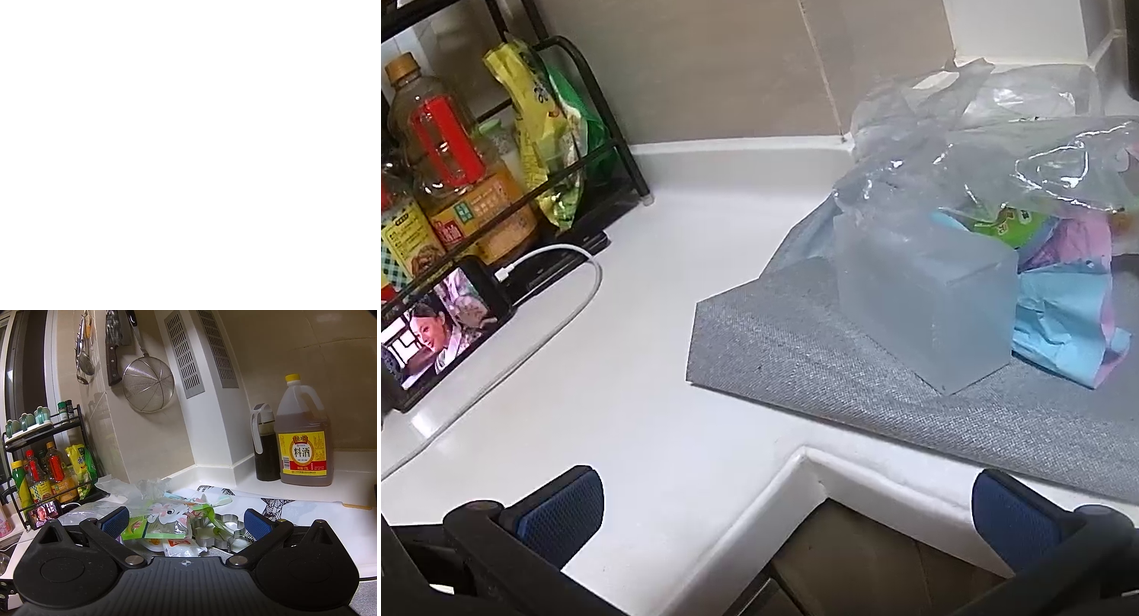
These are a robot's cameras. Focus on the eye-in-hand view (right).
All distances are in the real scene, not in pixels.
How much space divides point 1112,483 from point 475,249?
577 millimetres

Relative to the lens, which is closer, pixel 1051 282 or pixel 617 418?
pixel 1051 282

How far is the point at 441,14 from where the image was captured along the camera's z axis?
60.2 cm

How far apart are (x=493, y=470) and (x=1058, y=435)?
35.3 cm

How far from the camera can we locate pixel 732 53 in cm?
46.5

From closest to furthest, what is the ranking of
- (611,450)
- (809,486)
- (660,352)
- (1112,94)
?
(809,486)
(611,450)
(660,352)
(1112,94)

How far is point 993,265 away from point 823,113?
264 millimetres

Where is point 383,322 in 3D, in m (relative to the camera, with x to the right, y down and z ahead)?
(-0.374, 0.009, 0.477)

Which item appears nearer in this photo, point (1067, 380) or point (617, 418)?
point (1067, 380)

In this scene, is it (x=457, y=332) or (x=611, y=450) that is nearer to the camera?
(x=611, y=450)

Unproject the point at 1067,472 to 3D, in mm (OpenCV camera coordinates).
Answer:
(124, 66, 199)

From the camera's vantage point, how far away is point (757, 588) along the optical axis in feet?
0.96

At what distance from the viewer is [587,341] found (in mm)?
454

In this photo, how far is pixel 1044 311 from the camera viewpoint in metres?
0.24

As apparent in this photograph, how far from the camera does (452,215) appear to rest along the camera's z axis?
20.52 inches

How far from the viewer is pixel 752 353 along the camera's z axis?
0.30 m

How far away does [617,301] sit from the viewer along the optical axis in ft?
1.61

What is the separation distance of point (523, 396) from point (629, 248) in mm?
204

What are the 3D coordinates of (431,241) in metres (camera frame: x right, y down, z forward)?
(-0.340, -0.072, 0.516)

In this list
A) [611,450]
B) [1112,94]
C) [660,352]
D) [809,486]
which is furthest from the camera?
[1112,94]

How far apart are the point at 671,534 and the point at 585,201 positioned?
0.45 meters

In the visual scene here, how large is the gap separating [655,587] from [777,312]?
0.527 ft

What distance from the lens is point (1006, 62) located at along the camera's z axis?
521 millimetres
